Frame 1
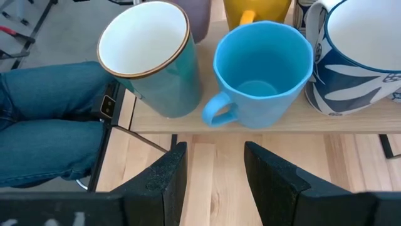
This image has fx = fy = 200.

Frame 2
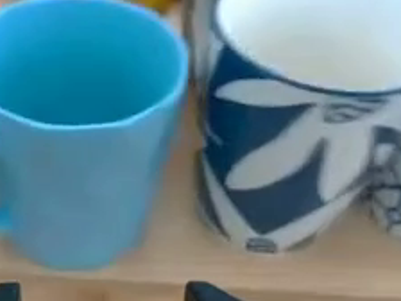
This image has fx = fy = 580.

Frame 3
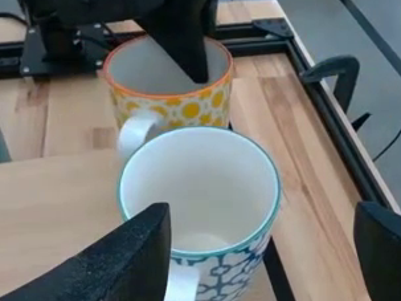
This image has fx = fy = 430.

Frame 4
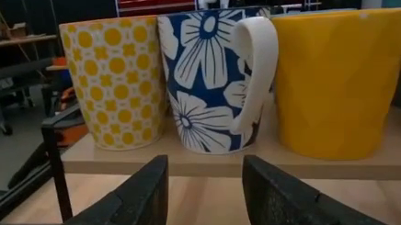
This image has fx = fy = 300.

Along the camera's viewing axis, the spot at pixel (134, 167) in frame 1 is 42.1 cm out.
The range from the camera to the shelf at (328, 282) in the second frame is 29.8 cm.
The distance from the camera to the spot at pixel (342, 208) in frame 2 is 27.4 cm.
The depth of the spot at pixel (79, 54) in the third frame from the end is 27.9 cm.
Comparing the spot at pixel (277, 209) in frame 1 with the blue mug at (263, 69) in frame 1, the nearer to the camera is the spot at pixel (277, 209) in frame 1.
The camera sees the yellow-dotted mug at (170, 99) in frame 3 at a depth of 26.4 cm.
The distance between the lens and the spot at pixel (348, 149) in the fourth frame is 21.6 cm.
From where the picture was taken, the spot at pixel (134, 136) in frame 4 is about 25.4 cm away.
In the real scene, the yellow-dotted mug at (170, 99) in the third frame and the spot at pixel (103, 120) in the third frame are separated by 37.5 cm, point to point.
